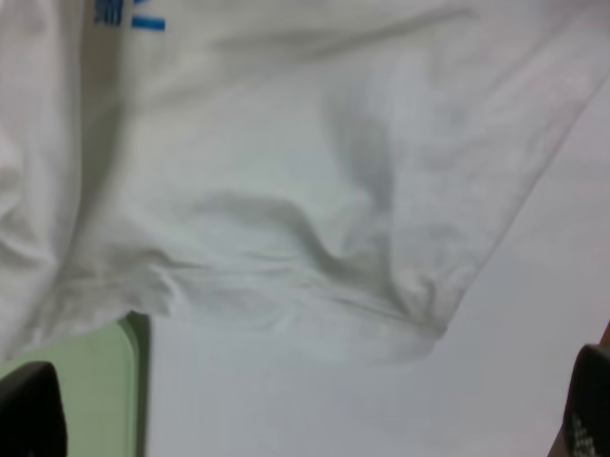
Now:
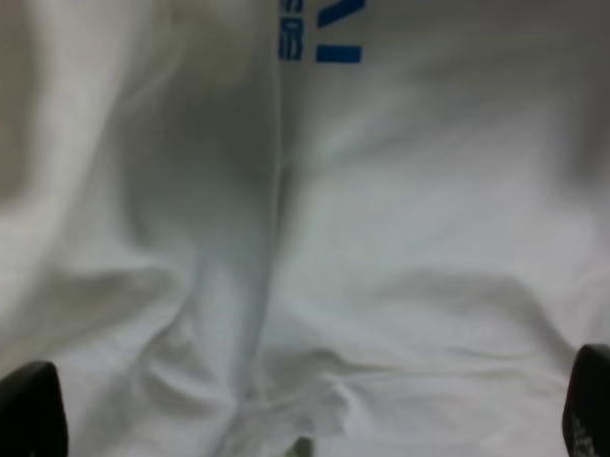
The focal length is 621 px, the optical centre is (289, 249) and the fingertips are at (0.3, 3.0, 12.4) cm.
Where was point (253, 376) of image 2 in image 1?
[91, 260]
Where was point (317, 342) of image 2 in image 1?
[149, 243]
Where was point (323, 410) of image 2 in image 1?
[150, 292]
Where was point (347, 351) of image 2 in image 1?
[172, 251]
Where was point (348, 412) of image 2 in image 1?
[172, 297]
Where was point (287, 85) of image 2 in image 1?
[111, 43]
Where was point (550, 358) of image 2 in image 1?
[313, 261]
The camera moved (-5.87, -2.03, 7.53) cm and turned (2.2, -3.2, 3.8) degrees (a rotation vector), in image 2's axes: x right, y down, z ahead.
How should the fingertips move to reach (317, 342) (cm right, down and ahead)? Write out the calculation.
In image 1: (149, 243)
Lens distortion: small
With the camera's turn undone = (149, 243) rotated by (-2.2, 3.2, -3.8) degrees = (186, 275)
Shift in x = 186 − 317 = -131 px
Pixels from centre = 186 − 289 = -103 px
Depth = (focal length × move right − pixels from centre × move ahead) ÷ shift = (621 × (-5.87) − (-103) × 7.53) ÷ (-131) = (-3645.27 − (-775.59)) ÷ (-131) = -2869.68 ÷ (-131) = 21.9 cm
Right of the camera = (x − centre x) × depth ÷ focal length = (317 − 289) × 21.9 ÷ 621 = 1.0 cm
Down from the camera = (y − centre y) × depth ÷ focal length = (342 − 249) × 21.9 ÷ 621 = 3.3 cm
Offset = (right, down, depth) − fingertips = (1.0, 3.3, 21.9) − (0.3, 3.0, 12.4) = (0.7, 0.3, 9.5) cm
Between the fingers? no
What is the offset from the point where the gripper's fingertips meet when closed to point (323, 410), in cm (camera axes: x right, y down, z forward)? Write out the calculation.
In image 1: (150, 292)
Lens distortion: small
With the camera's turn undone = (150, 292) rotated by (-2.2, 3.2, -3.8) degrees = (189, 323)
Shift in x = 189 − 323 = -134 px
Pixels from centre = 189 − 289 = -100 px
Depth = (focal length × move right − pixels from centre × move ahead) ÷ shift = (621 × (-5.87) − (-100) × 7.53) ÷ (-134) = (-3645.27 − (-753)) ÷ (-134) = -2892.27 ÷ (-134) = 21.6 cm
Right of the camera = (x − centre x) × depth ÷ focal length = (323 − 289) × 21.6 ÷ 621 = 1.2 cm
Down from the camera = (y − centre y) × depth ÷ focal length = (410 − 249) × 21.6 ÷ 621 = 5.6 cm
Offset = (right, down, depth) − fingertips = (1.2, 5.6, 21.6) − (0.3, 3.0, 12.4) = (0.9, 2.6, 9.2) cm
Between the fingers? no
